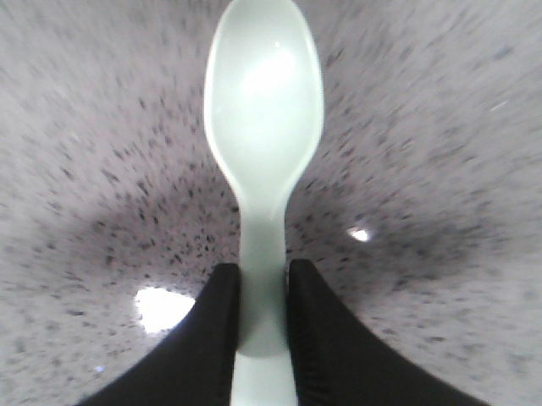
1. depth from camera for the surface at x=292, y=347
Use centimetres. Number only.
10.7
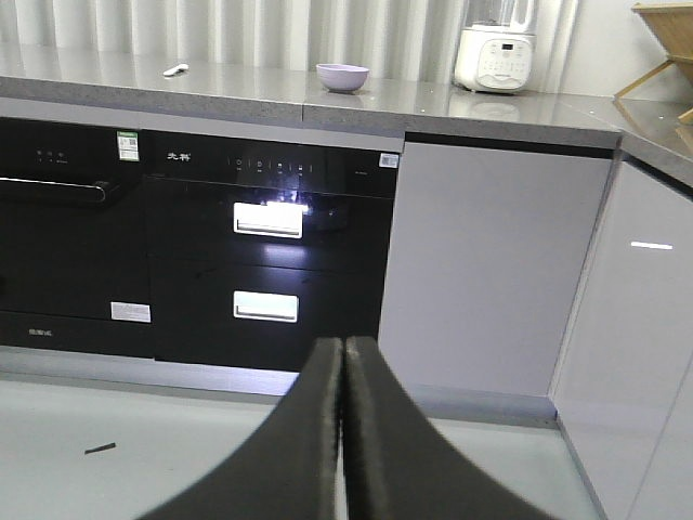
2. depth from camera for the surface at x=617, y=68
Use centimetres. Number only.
169.8
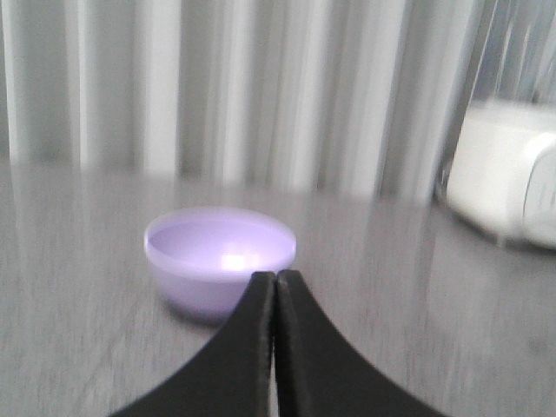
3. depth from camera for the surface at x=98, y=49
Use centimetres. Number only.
73.5
